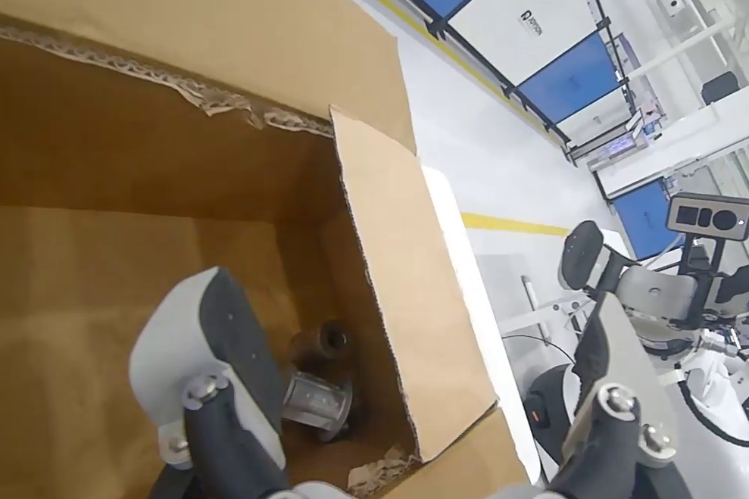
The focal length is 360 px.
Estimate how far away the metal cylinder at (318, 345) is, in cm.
34.9
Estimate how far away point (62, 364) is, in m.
0.217
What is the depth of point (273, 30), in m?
0.225
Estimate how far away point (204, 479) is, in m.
0.065
